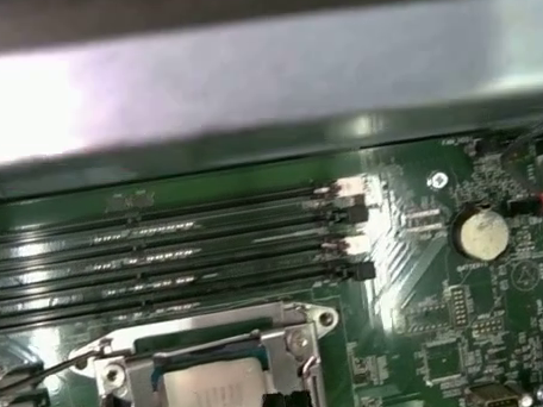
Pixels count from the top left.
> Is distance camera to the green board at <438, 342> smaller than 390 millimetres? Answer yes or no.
yes
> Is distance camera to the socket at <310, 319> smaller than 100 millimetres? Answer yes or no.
no
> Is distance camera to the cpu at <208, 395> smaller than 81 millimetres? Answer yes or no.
no
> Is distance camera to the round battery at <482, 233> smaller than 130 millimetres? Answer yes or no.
no
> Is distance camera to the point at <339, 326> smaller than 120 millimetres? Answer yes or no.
no
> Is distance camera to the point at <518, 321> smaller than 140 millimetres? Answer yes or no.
no
